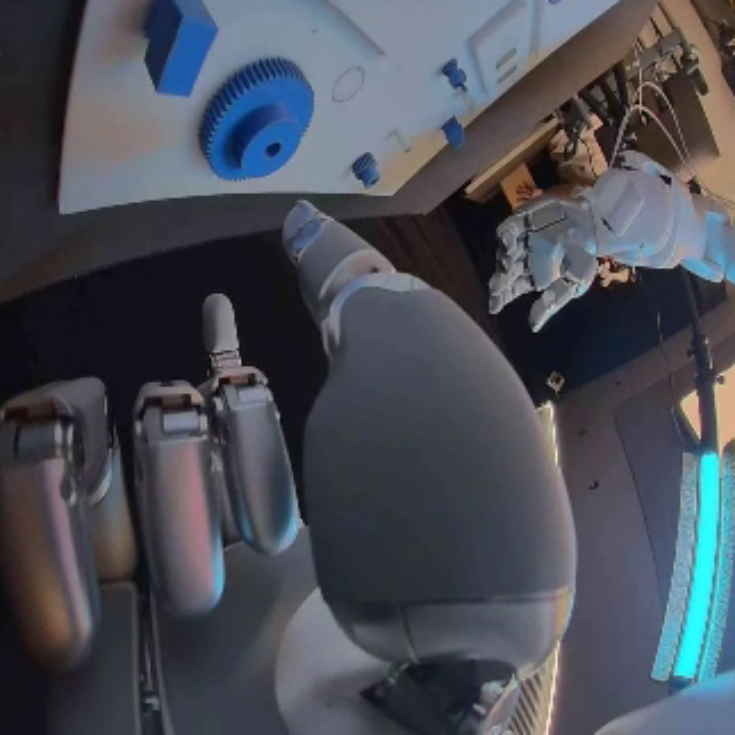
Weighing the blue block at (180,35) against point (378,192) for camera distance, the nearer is the blue block at (180,35).
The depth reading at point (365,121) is 20.4 cm.
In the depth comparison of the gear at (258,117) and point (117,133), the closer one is point (117,133).
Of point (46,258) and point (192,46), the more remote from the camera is point (46,258).
